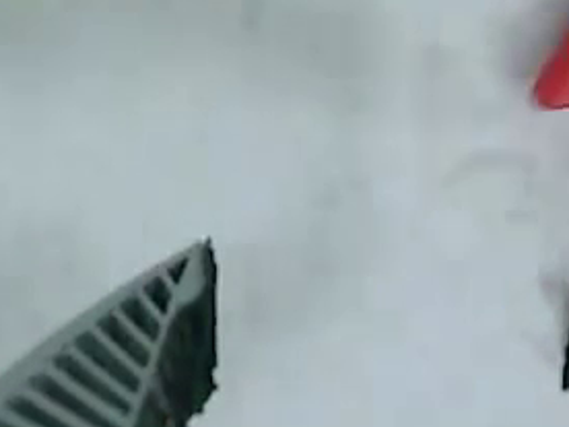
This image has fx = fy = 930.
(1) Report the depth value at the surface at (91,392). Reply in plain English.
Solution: 0.098 m, roughly.
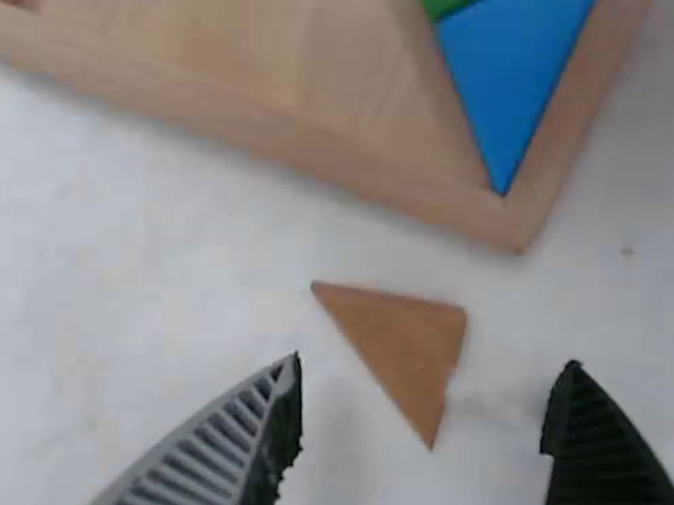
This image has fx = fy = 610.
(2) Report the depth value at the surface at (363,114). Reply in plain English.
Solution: 0.122 m, roughly.
